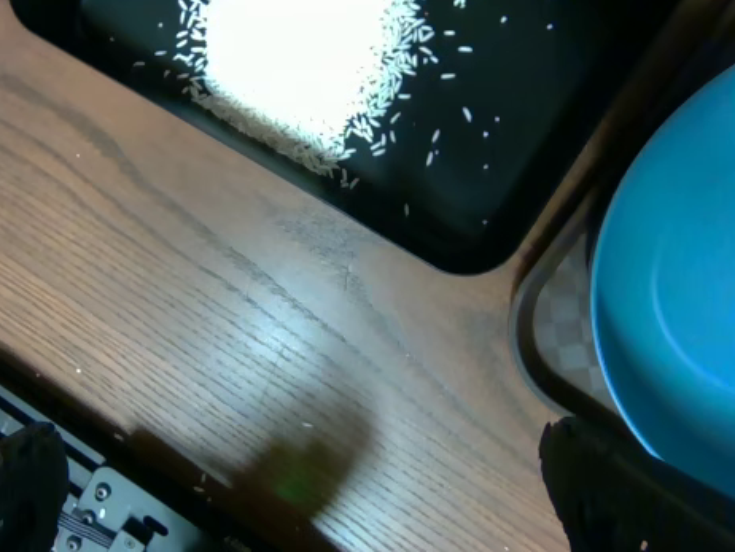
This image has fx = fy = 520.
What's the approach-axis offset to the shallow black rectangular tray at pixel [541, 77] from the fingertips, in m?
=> 0.186 m
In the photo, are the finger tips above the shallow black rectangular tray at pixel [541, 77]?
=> no
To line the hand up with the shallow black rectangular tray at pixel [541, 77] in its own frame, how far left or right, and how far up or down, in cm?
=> right 11.4 cm / up 4.6 cm
